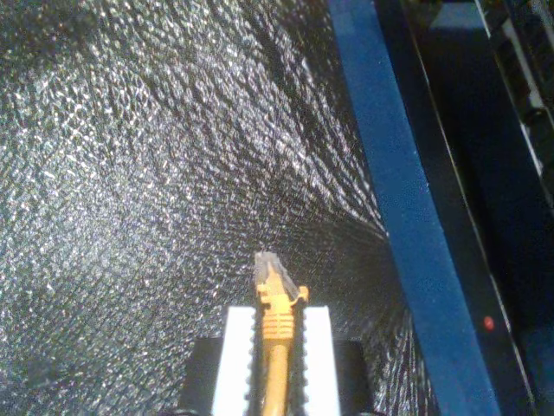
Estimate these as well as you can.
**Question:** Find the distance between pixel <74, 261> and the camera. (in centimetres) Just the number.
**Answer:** 35.7

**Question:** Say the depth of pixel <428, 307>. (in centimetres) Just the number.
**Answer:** 46.1

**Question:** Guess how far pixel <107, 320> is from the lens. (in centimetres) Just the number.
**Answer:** 35.3

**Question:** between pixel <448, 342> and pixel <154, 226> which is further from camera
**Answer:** pixel <448, 342>

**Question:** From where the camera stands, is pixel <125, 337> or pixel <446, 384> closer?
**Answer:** pixel <125, 337>

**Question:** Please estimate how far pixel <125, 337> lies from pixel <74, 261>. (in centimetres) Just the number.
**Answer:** 6.1

